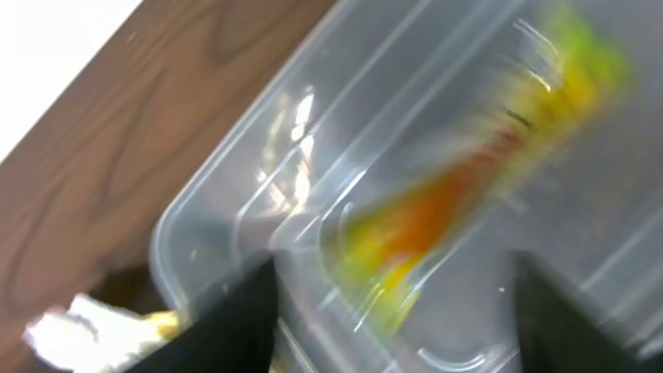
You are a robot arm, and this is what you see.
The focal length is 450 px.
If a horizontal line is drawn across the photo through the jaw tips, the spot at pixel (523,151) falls above it.
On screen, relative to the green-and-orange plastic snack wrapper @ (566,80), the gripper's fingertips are lower.
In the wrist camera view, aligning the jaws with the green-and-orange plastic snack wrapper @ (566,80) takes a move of 3.3 inches to the right and 0.0 inches up.
